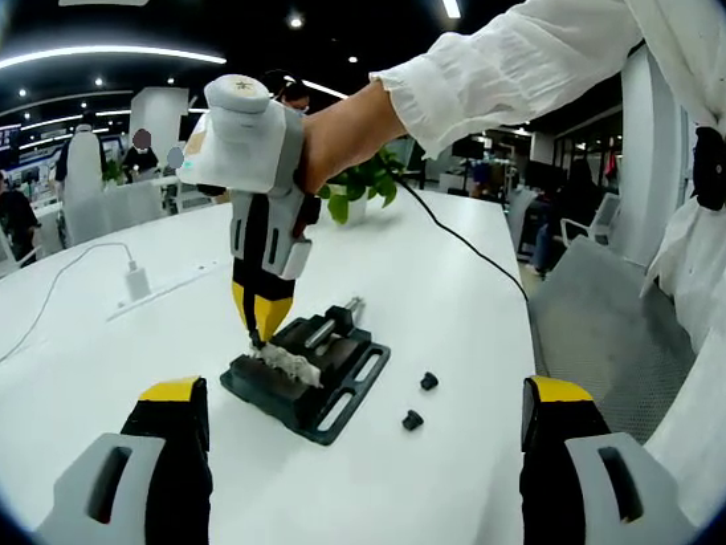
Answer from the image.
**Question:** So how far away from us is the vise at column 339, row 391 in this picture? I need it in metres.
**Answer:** 0.26 m

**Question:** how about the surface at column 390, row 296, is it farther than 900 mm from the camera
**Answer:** no

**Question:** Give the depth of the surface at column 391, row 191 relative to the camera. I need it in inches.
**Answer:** 33 in

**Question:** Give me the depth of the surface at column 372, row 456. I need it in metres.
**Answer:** 0.20 m

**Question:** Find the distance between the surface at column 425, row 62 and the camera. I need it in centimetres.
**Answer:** 17 cm

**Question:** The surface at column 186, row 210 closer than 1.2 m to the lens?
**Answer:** no

